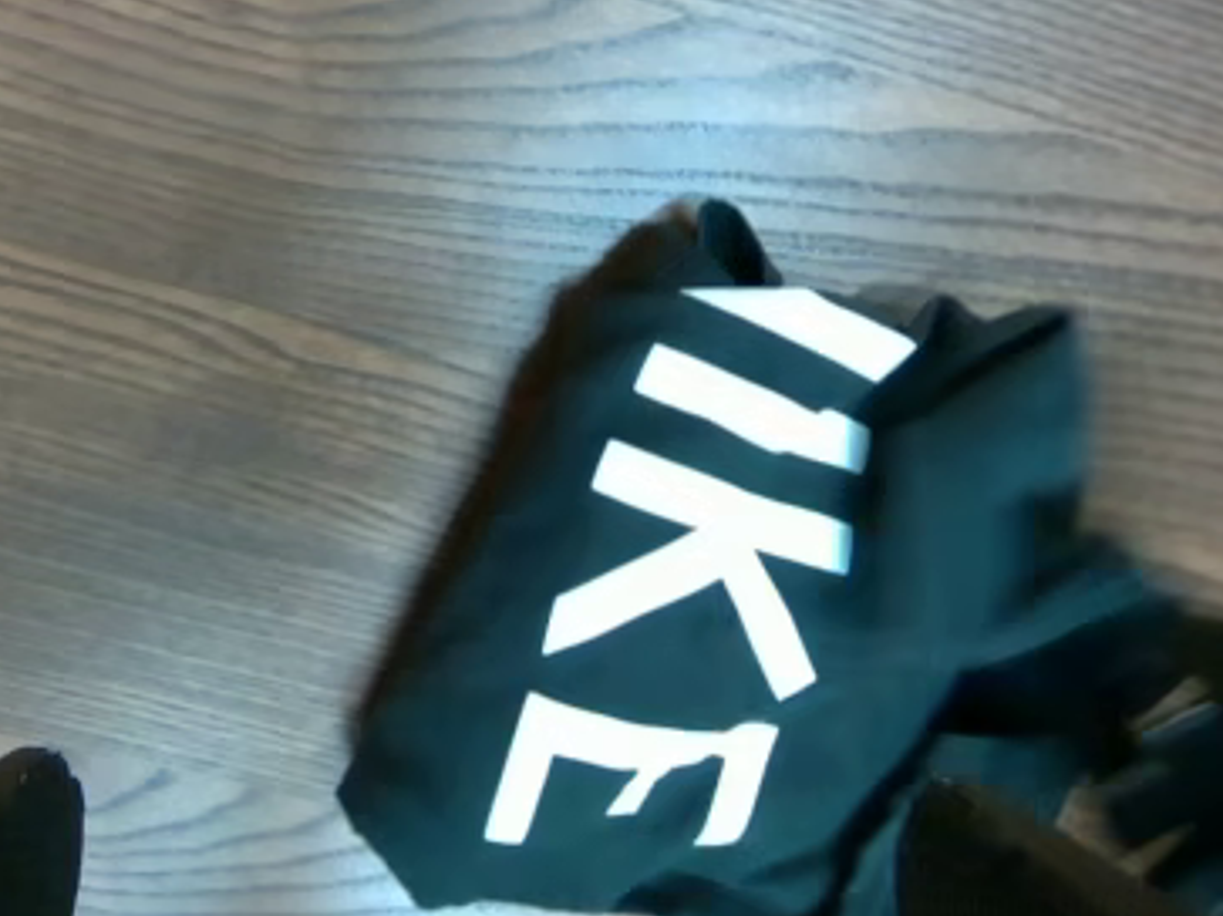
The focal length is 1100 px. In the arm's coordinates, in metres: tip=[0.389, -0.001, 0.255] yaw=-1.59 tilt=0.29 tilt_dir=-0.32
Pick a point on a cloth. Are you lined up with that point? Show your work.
Cloth: at (776, 577)
Spot straight below the gripper: (425, 380)
Gap right in the image ≈ 0.105 m
Gap up in the image ≈ -0.053 m
Image right, in the arm's axes = (cos(yaw), sin(yaw)) = (cos(-1.59), sin(-1.59)) = (-0.019, -1.000)
Image up, in the arm's axes = (-sin(yaw), cos(yaw)) = (1.000, -0.019)
Move = gap right * image right + gap up * image up = 0.105 * (-0.019, -1.000) + (-0.053) * (1.000, -0.019) = (-0.055, -0.104) m
New position = tip + move = (0.389, -0.001) + (-0.055, -0.104) = (0.334, -0.105) m
Length of the move = sqrt((-0.055)^2 + (-0.104)^2) = 0.118 m
Lined up (within 0.02 m)? 0.118 >= 0.02, so no
